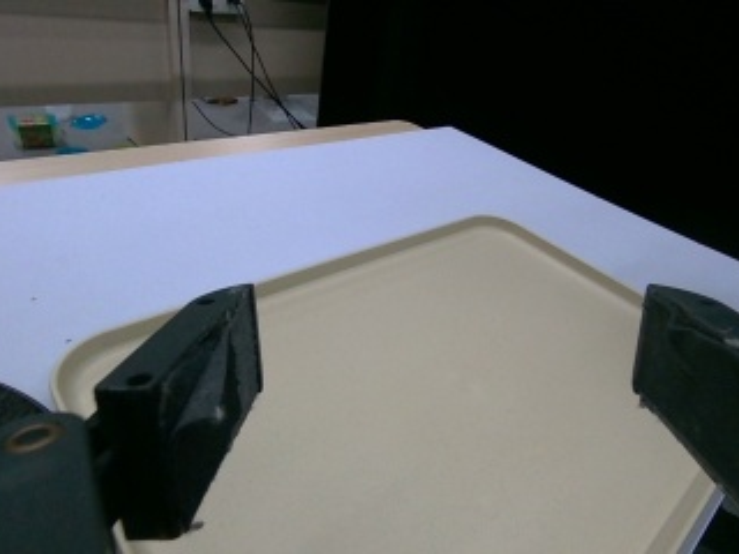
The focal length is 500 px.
**Distance of the point at (130, 248) relative to the point at (181, 58), in centimetres?**
134.6

**Where in the image do you see the tray, and how far from the camera (in centimetres)?**
(439, 382), 30.3 cm

